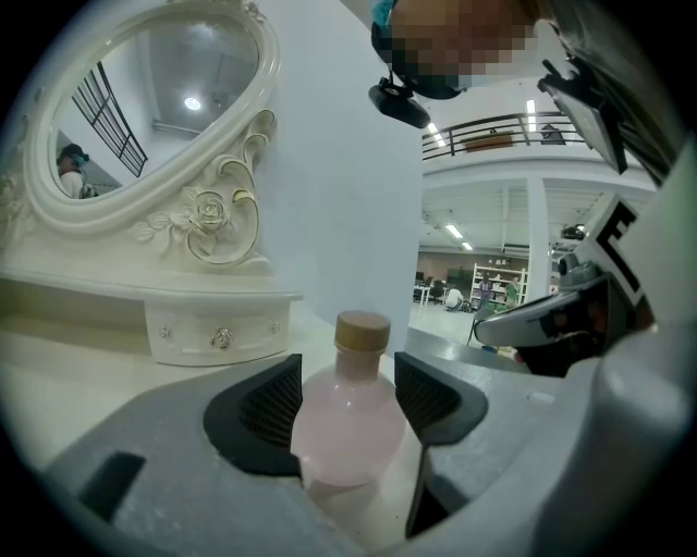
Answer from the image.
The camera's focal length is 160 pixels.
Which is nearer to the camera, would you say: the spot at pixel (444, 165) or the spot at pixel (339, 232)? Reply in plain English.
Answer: Weighing the spot at pixel (444, 165) against the spot at pixel (339, 232) for camera distance, the nearer is the spot at pixel (339, 232).
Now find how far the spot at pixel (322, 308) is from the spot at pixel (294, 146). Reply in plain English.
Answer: A string stretched from the spot at pixel (294, 146) to the spot at pixel (322, 308) would measure 409 millimetres.
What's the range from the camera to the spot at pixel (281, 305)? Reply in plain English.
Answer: The camera is separated from the spot at pixel (281, 305) by 202 millimetres.
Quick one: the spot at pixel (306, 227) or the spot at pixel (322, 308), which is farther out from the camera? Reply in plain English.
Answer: When the spot at pixel (322, 308) and the spot at pixel (306, 227) are compared by camera distance, the farther is the spot at pixel (322, 308).
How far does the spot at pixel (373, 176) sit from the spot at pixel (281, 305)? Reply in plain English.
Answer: Between the spot at pixel (281, 305) and the spot at pixel (373, 176), the distance is 495 millimetres.
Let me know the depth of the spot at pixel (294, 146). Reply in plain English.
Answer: Relative to the camera, the spot at pixel (294, 146) sits at a depth of 311 millimetres.
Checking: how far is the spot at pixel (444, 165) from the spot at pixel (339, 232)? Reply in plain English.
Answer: Measured in 3D, the distance from the spot at pixel (444, 165) to the spot at pixel (339, 232) is 3020 millimetres.
